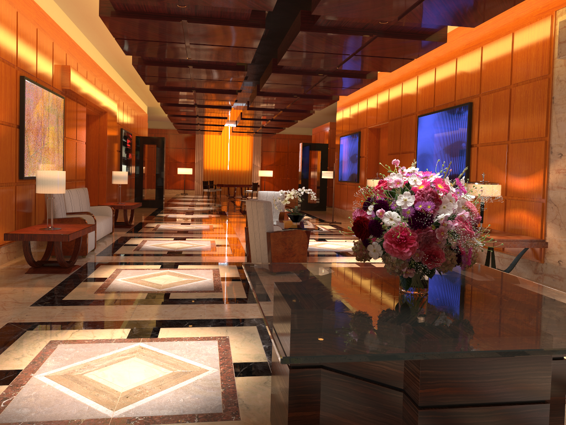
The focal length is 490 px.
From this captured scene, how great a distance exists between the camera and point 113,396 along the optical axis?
9.27 feet

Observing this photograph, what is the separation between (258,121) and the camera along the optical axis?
18485 millimetres

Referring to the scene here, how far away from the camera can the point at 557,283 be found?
6092 mm

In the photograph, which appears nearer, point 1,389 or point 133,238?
point 1,389

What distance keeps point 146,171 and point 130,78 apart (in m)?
7.05

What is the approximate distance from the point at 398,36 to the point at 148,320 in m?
5.12

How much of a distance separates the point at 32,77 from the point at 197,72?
10.4 ft

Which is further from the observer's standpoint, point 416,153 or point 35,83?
point 416,153

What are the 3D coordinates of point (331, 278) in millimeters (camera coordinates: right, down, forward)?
(266, 469, 2699)

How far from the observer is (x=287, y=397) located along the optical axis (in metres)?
2.11

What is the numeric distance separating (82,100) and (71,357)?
8031 millimetres

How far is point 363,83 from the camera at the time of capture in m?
10.3

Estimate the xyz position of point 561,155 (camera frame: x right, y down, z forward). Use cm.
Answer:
(345, -47, 608)

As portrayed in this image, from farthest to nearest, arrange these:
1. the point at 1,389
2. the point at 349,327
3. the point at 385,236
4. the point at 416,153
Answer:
the point at 416,153
the point at 1,389
the point at 385,236
the point at 349,327

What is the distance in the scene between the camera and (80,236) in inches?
244

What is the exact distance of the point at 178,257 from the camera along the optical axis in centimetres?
745

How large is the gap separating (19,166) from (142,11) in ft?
9.16

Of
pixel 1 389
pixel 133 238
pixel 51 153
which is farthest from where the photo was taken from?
pixel 133 238

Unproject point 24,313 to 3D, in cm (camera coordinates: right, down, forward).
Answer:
(-231, 108, 438)

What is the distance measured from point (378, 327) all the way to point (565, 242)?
203 inches

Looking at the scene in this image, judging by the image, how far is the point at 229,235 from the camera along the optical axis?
33.7 ft

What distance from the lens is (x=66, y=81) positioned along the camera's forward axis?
8855 millimetres
